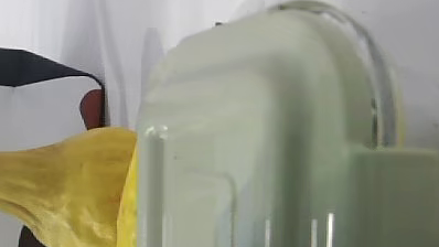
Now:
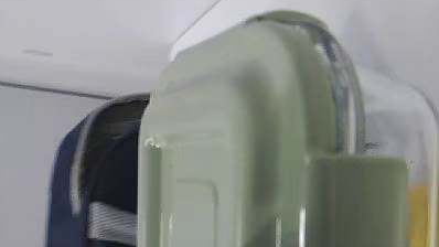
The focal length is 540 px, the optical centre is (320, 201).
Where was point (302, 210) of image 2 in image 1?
moved
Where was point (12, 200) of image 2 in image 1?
out of view
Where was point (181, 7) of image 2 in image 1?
out of view
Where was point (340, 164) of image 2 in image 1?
moved
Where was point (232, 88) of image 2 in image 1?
moved
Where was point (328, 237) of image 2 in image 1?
moved
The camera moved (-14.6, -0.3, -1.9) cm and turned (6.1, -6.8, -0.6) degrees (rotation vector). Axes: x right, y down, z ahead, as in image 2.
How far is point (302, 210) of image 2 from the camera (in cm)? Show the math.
In image 1: it moved, so can't triangulate
Depth ~ 10.3 cm
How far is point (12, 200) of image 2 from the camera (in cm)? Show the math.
In image 1: out of view, so can't triangulate
Depth ~ 126.4 cm
